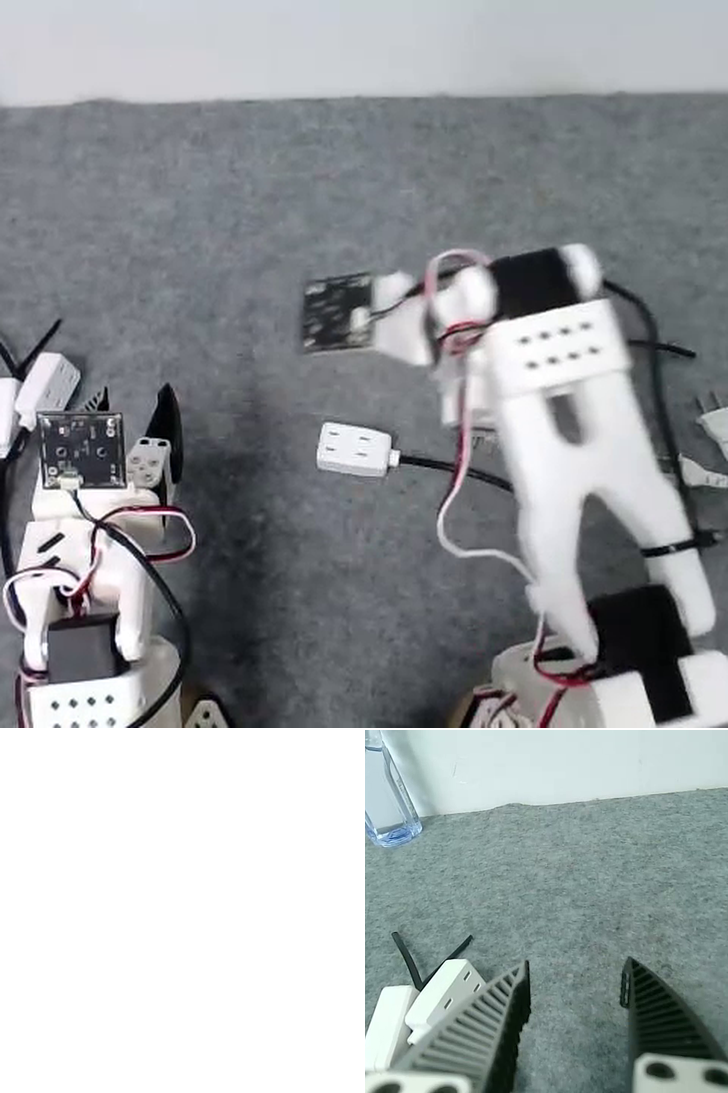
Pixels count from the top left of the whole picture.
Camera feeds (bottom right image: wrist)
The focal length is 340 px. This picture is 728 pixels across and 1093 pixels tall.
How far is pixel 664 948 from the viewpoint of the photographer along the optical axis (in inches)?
9.99

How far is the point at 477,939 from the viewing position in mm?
287

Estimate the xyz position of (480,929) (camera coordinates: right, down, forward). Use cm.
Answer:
(-5.7, 1.5, 29.6)

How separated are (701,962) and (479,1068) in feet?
0.672

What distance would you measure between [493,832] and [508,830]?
17mm

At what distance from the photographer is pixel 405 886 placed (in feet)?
1.165

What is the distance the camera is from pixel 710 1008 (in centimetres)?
21.5

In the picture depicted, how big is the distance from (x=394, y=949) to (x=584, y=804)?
27.8 centimetres

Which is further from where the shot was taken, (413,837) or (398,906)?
(413,837)

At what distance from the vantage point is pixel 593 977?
0.799 ft

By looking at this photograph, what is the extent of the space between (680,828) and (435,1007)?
0.301 meters

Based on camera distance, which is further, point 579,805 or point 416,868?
point 579,805

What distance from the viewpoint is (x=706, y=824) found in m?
0.363

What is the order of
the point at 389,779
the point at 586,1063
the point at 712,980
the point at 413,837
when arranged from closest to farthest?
the point at 586,1063, the point at 712,980, the point at 389,779, the point at 413,837

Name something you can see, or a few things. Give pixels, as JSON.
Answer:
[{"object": "clear bottle", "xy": [377, 791]}]

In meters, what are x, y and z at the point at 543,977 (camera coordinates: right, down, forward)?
(-0.002, 0.048, 0.250)

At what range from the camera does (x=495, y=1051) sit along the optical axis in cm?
8.4

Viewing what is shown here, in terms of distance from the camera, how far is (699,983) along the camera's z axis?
0.229 meters
